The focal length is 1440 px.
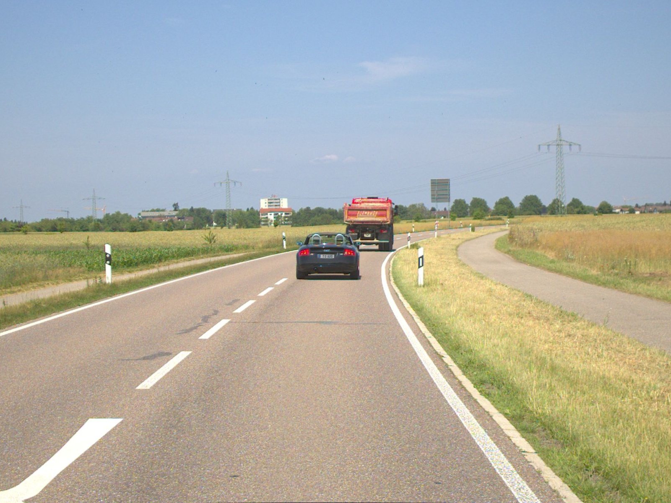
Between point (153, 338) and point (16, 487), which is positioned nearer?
point (16, 487)

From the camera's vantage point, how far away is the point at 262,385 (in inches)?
537

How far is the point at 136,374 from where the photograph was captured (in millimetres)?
14506

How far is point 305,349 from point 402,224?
6067 cm

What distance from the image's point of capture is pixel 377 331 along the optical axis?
2020 centimetres

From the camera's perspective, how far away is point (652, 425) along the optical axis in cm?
1027

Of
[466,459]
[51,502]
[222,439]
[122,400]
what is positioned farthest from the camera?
[122,400]

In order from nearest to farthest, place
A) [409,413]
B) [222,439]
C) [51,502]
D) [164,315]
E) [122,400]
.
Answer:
[51,502], [222,439], [409,413], [122,400], [164,315]

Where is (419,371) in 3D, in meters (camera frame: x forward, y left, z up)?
(14.94, -0.87, -1.24)

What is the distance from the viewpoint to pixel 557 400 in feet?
39.5

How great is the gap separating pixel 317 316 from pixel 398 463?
14465 millimetres

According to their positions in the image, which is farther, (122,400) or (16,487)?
(122,400)

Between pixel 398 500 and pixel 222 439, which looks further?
pixel 222 439

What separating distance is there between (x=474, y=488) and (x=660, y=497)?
1085mm

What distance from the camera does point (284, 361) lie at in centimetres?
1581

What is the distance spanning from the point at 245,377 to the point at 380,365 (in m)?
2.01

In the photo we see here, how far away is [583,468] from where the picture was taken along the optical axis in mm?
9176

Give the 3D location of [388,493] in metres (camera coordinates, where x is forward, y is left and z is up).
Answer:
(8.23, -0.31, -1.38)

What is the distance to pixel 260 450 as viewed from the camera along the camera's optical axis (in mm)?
9684

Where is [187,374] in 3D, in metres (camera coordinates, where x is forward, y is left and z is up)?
(14.54, 1.49, -1.23)

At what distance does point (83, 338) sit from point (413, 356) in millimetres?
4615

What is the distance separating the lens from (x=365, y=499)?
313 inches

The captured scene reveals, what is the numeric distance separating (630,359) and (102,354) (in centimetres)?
626
